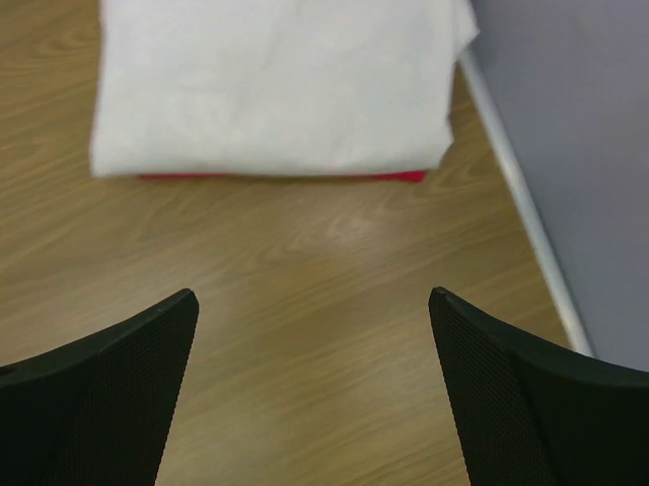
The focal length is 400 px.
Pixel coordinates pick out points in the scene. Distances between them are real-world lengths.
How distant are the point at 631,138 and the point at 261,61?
0.247 metres

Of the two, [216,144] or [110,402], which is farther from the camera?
[216,144]

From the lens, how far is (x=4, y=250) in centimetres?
32.9

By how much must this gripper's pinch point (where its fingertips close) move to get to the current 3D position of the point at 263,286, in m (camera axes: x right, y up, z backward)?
(-0.047, -0.014, -0.183)

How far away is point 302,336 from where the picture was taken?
0.332 m

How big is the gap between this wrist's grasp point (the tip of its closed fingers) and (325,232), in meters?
0.188

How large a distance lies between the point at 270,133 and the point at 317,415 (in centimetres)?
22.9

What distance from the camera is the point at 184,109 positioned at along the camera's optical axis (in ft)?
0.913

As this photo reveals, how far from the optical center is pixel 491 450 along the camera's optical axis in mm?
96

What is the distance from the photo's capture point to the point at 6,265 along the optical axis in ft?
1.079

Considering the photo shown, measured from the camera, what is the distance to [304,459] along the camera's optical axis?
328 mm

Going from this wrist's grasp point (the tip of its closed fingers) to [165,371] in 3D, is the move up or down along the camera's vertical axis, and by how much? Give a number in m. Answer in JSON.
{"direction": "down", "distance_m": 0.019}

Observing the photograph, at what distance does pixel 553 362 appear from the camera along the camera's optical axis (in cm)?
7.9

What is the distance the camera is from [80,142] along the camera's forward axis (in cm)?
33.3

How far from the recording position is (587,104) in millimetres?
268

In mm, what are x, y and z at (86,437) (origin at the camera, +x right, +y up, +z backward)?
(-50, -40, -82)

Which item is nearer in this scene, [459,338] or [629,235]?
[459,338]

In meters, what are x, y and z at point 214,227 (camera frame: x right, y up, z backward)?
(-0.094, 0.015, -0.333)

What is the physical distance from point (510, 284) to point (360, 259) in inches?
5.09

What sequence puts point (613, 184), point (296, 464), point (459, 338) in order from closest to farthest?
point (459, 338) < point (613, 184) < point (296, 464)

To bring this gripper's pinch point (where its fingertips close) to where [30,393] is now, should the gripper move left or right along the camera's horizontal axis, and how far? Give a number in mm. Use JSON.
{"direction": "left", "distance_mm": 45}

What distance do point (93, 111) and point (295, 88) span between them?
183 mm

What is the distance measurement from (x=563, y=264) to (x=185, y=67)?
0.342 metres

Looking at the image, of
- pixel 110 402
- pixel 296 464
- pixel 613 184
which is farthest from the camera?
pixel 296 464

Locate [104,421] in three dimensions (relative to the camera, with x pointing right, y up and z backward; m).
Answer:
(-0.050, -0.040, -0.089)

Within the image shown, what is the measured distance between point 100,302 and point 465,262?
1.010ft

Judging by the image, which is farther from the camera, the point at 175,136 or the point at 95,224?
the point at 95,224
